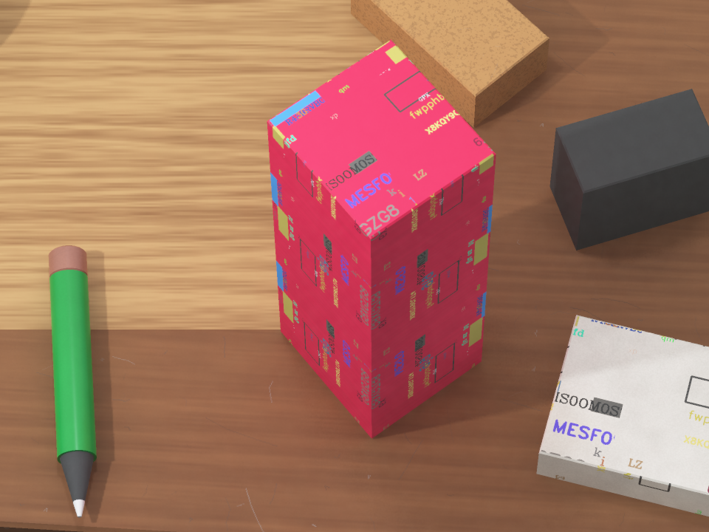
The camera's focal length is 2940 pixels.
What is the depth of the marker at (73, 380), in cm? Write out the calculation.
Physical size ≈ 1.8 cm
Endpoints: (54, 382), (92, 380)
Size in pixels = √((92 - 54)² + (382 - 380)²) = 38 px
Distance from the camera = focal length × physical size / size in pixels = 2940 × 1.8 / 38 = 139.3 cm
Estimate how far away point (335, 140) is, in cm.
123.7
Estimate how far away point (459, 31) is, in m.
1.460
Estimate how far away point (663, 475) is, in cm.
135.3
